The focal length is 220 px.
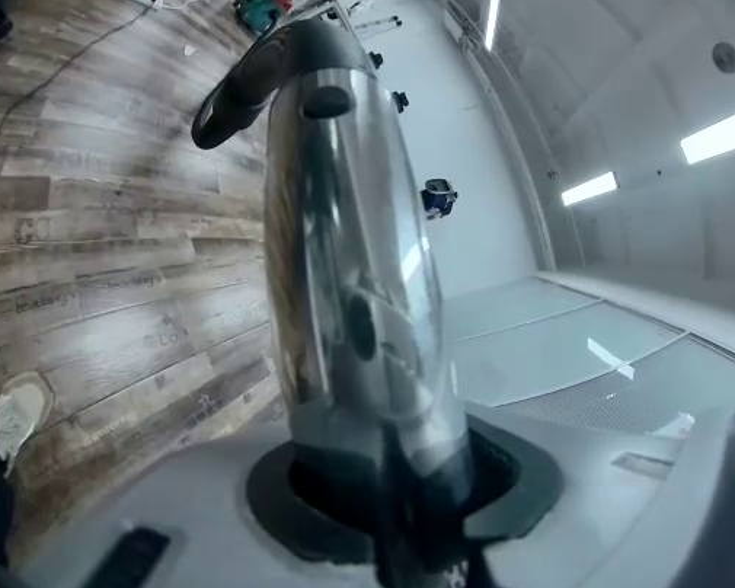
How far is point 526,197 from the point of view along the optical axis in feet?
11.240

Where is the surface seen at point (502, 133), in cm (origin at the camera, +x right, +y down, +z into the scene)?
(253.9, -320.1, 326.8)

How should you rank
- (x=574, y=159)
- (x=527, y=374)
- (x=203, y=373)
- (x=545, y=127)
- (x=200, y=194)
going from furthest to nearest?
(x=545, y=127) → (x=574, y=159) → (x=527, y=374) → (x=200, y=194) → (x=203, y=373)

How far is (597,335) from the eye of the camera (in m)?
1.156

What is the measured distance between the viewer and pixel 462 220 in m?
3.903

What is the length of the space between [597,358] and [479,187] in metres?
3.751

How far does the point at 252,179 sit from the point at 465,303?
3386 mm

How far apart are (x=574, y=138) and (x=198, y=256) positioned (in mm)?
4965

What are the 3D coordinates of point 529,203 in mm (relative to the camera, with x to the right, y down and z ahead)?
(3054, -1799, 3407)

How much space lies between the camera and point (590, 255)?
2.810m

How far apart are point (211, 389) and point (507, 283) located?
176.65 inches

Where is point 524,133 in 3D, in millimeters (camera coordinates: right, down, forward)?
(2866, -3114, 3006)

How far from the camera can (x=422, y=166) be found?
393.3cm

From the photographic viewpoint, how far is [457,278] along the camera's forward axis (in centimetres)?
412.8

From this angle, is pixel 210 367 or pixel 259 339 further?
pixel 259 339

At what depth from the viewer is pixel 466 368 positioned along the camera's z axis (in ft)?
5.302

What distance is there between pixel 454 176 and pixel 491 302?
8.375ft

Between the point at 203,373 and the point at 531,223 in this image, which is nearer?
the point at 203,373

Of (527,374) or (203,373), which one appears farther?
(527,374)

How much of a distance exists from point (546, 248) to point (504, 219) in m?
0.980

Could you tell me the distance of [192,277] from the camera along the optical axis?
669 mm

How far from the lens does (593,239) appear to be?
2.663 m

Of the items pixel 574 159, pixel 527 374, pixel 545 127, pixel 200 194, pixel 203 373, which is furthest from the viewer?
pixel 545 127
